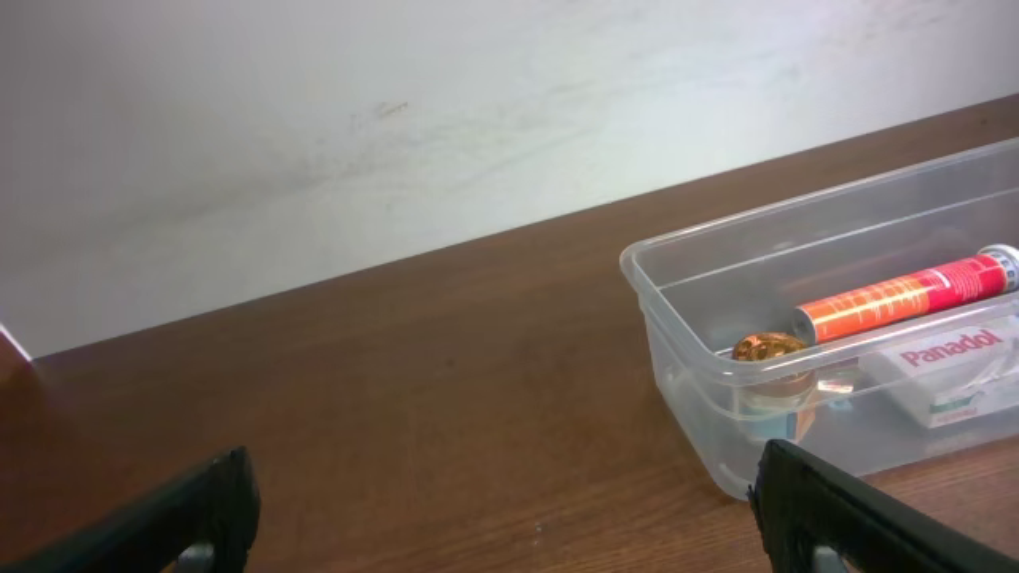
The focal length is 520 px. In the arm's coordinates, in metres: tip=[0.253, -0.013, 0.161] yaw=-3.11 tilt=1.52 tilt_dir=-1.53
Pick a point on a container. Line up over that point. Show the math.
Container: pixel (723, 276)
Going straight down, the gripper lands: below the image
Gap right in the image ≈ 0.116 m
Gap up in the image ≈ 0.225 m
Image right, in the arm's axes = (cos(yaw), sin(yaw)) = (cos(-3.11), sin(-3.11)) = (-1.000, -0.032)
Image up, in the arm's axes = (-sin(yaw), cos(yaw)) = (0.032, -1.000)
Move = gap right × image right + gap up × image up = 0.116 × (-1.000, -0.032) + 0.225 × (0.032, -1.000) = (-0.109, -0.229) m
Goal = tip + move = (0.253, -0.013) + (-0.109, -0.229) = (0.144, -0.242) m
Distance to move = √((-0.109)² + (-0.229)²) = 0.254 m
Already lined up (within 0.02 m)? 0.254 ≥ 0.02, so no
